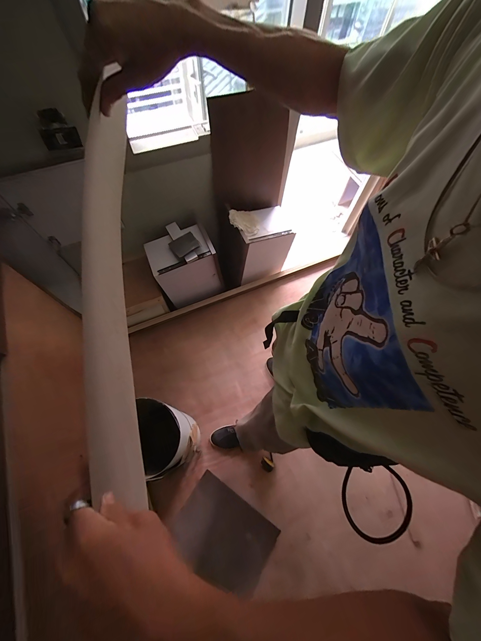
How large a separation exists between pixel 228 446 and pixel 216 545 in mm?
367

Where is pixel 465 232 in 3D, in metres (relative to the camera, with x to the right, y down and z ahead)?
(0.123, -0.048, 0.137)

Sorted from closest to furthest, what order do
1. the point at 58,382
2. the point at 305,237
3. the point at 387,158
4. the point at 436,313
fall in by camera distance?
the point at 436,313, the point at 387,158, the point at 58,382, the point at 305,237

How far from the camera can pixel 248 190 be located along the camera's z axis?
137.2 centimetres

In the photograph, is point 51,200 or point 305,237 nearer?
point 51,200

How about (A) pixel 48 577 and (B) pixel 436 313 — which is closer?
(B) pixel 436 313

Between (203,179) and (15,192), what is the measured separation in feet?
2.374

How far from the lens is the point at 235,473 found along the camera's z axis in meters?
1.206

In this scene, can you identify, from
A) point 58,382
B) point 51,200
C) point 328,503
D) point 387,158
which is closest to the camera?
point 387,158

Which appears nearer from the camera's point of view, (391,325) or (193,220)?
(391,325)

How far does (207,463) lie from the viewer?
1.201 meters

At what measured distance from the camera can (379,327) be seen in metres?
0.210

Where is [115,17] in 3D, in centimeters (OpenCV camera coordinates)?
(-12.0, -29.0, 23.9)

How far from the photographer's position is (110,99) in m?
0.291

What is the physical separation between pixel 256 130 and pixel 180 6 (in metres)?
1.040

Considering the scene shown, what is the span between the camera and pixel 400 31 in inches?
9.61

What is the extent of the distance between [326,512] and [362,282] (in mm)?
1349

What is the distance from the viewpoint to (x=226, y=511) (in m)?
1.118

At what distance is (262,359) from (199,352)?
1.157 ft

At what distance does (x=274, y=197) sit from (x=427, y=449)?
1538 millimetres

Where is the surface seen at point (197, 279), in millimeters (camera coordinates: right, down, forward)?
(-239, -230, 1394)

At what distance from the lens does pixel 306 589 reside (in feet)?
3.287

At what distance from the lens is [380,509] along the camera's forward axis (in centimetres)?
113.3
